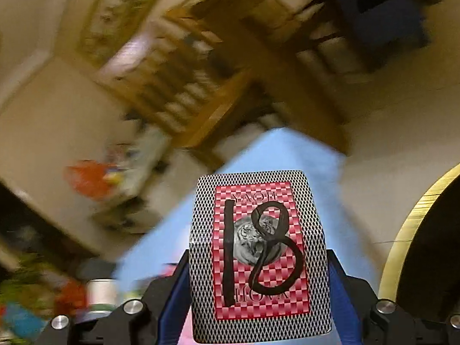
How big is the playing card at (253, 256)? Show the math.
Actual size ~ 6.0 cm
Edge pixels: (189, 261), (325, 252)
Size in the image = sqrt((325 - 189)**2 + (261 - 252)**2) = 136 px
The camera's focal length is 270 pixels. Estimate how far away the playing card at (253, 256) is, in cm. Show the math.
Depth = focal length * actual size / size in the image = 270 * 6.0 / 136 = 11.9 cm
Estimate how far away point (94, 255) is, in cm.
296.2
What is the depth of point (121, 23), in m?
2.268
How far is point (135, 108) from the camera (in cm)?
106.8
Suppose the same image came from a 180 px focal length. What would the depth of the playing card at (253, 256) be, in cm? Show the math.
Depth = focal length * actual size / size in the image = 180 * 6.0 / 136 = 7.9 cm
